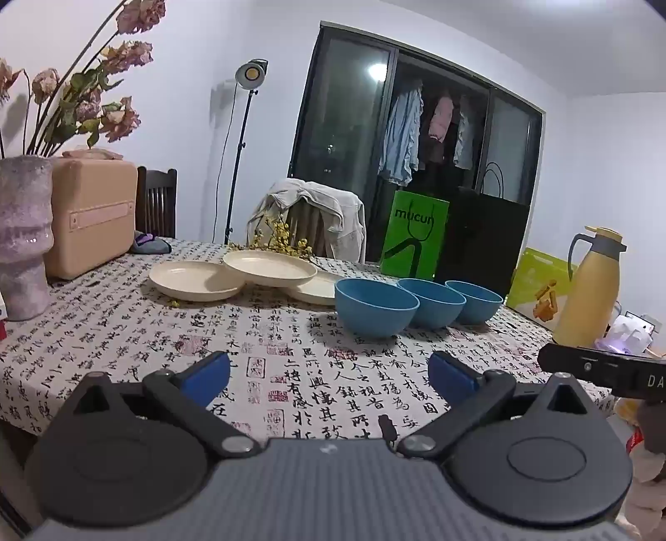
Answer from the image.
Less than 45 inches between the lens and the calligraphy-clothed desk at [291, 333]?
yep
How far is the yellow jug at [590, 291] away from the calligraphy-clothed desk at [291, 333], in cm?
66.6
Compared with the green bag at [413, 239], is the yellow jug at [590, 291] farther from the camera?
nope
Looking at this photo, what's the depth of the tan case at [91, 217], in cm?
50.4
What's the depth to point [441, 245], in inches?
38.3
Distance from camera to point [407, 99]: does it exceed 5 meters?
nope
